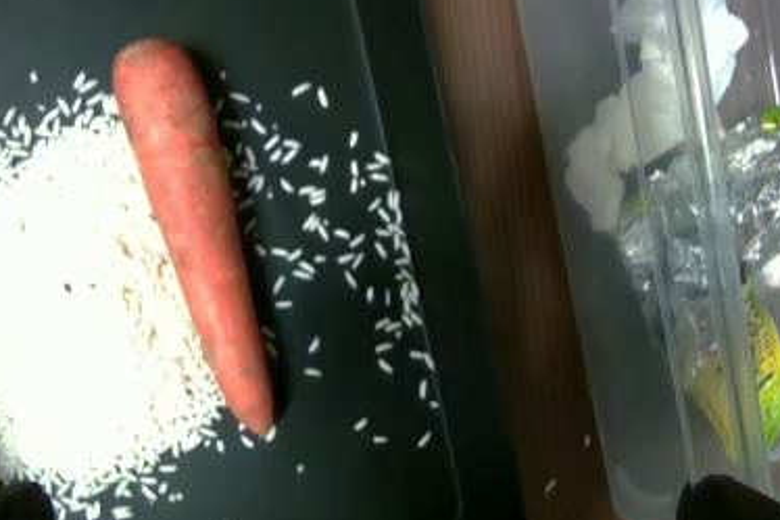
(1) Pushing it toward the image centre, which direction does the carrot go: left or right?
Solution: right
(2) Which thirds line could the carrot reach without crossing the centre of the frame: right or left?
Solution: left
